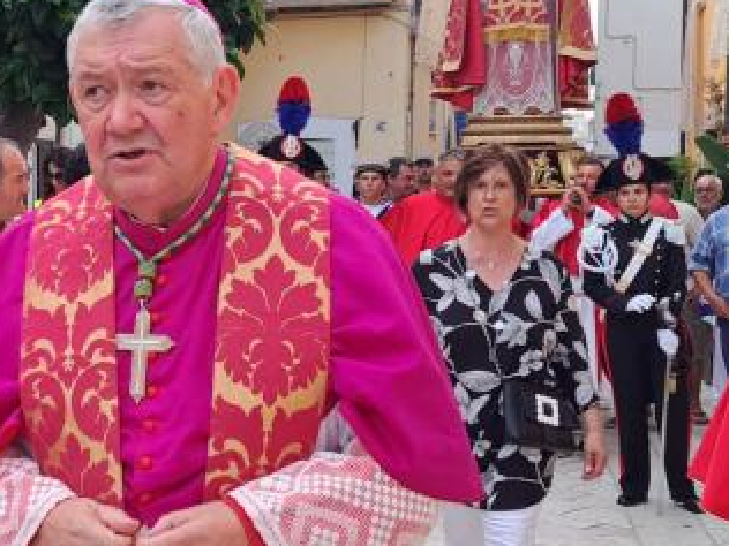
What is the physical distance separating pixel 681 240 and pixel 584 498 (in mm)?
1496

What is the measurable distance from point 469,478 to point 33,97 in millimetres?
9312

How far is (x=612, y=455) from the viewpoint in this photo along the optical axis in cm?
989

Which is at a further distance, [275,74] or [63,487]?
[275,74]

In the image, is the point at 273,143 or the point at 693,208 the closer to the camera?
the point at 273,143

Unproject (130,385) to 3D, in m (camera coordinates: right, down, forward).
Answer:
(-0.35, 0.17, 2.10)

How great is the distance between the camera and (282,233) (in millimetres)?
2148

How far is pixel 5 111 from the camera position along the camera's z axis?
11536 mm

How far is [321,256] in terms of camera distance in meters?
2.15

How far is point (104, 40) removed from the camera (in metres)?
2.01

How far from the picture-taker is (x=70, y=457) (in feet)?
6.80

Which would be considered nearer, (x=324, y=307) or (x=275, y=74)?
(x=324, y=307)

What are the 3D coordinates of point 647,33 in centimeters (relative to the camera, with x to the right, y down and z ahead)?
(509, -439, 2693)

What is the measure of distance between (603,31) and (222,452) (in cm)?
2597

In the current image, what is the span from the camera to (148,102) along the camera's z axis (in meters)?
2.02

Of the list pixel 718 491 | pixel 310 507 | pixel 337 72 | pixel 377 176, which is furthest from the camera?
pixel 337 72

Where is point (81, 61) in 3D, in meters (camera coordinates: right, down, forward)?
(-0.41, -0.31, 2.03)

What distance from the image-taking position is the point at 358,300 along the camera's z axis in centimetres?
214

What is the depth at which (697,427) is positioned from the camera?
10.7 m

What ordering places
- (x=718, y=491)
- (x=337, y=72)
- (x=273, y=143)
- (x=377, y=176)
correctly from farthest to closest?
1. (x=337, y=72)
2. (x=377, y=176)
3. (x=273, y=143)
4. (x=718, y=491)

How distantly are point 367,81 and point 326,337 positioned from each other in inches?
695

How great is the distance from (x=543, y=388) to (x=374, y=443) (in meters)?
2.56

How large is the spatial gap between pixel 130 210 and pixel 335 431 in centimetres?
46
